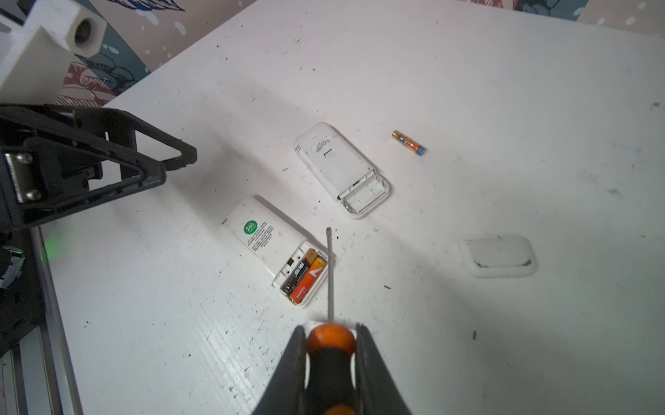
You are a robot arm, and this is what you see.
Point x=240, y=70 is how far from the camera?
43.0 cm

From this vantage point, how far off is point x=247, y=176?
30.4 cm

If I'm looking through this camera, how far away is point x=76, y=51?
17.2 cm

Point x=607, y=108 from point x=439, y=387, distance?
32.7 cm

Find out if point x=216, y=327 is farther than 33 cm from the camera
No

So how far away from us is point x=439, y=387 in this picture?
17.3 cm

